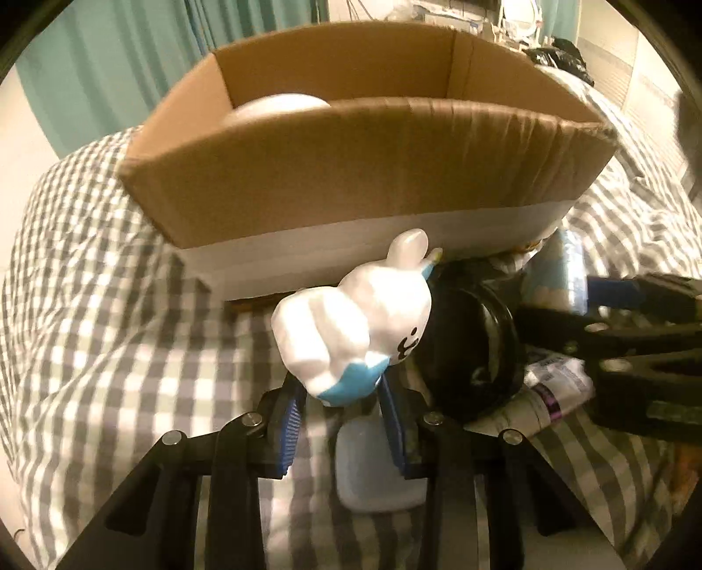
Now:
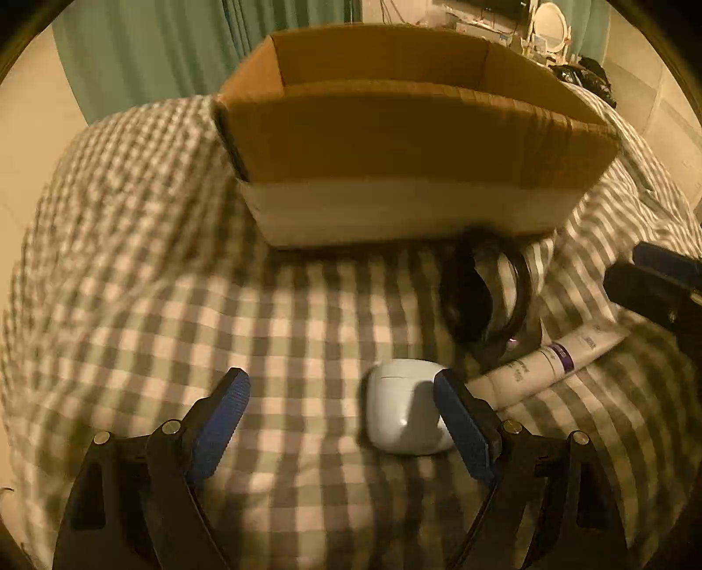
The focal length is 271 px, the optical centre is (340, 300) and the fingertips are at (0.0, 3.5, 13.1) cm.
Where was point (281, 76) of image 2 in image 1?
[228, 94]
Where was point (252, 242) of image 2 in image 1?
[206, 293]
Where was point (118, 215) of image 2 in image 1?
[81, 269]
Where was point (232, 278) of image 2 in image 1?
[189, 339]
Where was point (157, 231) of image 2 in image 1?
[116, 289]
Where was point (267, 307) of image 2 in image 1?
[227, 366]
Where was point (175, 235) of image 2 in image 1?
[133, 293]
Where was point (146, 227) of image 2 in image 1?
[107, 285]
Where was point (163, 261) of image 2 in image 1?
[124, 324]
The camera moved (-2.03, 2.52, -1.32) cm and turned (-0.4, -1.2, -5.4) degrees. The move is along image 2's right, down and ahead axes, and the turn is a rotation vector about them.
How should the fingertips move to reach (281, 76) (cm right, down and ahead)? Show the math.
Match in image 1: (228, 94)
Lens distortion: too large to triangulate
Estimated depth: about 18.2 cm
Right of the camera: about -5.5 cm
Down from the camera: about -20.9 cm
From the fingertips = (right, down, depth) - fingertips = (-5.5, -20.9, 18.2) - (0.0, 3.5, 13.1) = (-5.5, -24.4, 5.1) cm
Between the fingers? no
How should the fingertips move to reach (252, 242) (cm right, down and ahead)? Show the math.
Match in image 1: (206, 293)
Lens distortion: too large to triangulate
Estimated depth: about 16.6 cm
Right of the camera: about -5.7 cm
Down from the camera: about -3.7 cm
From the fingertips = (right, down, depth) - fingertips = (-5.7, -3.7, 16.6) - (0.0, 3.5, 13.1) = (-5.7, -7.2, 3.5) cm
Between the fingers? no
